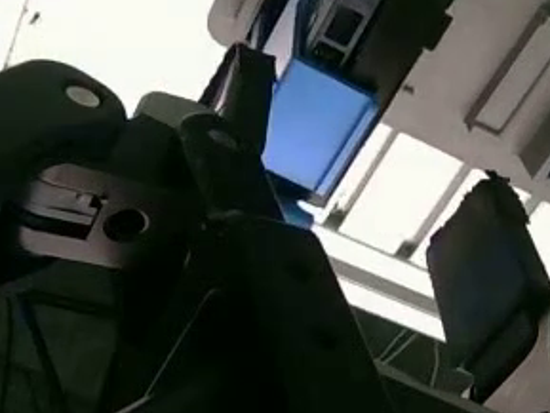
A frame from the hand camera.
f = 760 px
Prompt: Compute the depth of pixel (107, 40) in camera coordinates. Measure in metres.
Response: 0.324 metres

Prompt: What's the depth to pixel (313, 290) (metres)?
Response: 0.085 metres

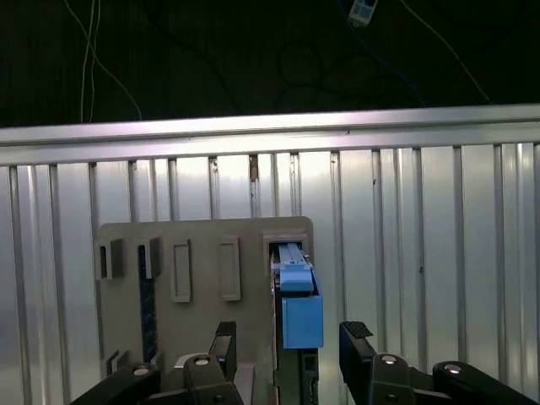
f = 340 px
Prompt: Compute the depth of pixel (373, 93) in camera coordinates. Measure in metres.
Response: 1.070 metres

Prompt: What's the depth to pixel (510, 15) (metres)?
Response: 1.068 metres

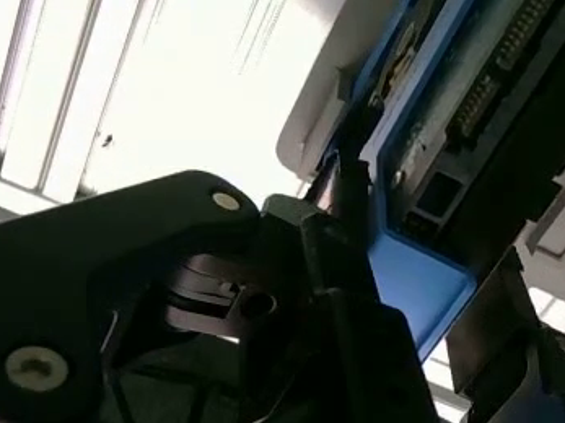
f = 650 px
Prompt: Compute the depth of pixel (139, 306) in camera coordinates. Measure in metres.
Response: 0.103 metres

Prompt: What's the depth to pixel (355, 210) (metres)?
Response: 0.127 metres

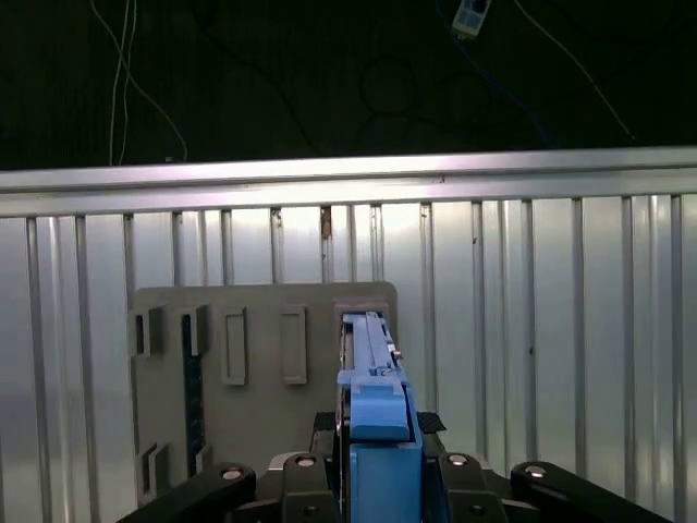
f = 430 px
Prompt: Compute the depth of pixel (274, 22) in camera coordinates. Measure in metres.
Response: 1.149 metres

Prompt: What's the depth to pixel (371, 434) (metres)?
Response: 0.122 metres

